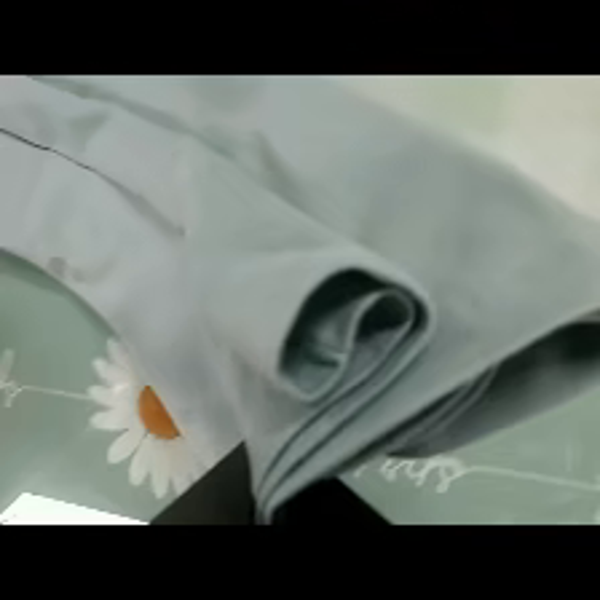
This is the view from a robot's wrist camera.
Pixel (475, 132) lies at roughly thirty-one centimetres from the camera.
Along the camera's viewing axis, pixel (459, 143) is thirty-one centimetres out.
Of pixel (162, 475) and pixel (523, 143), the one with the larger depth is pixel (162, 475).
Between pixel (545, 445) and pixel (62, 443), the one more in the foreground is pixel (545, 445).
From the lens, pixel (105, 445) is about forty-three centimetres away.
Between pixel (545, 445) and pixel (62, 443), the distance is thirty-one centimetres.
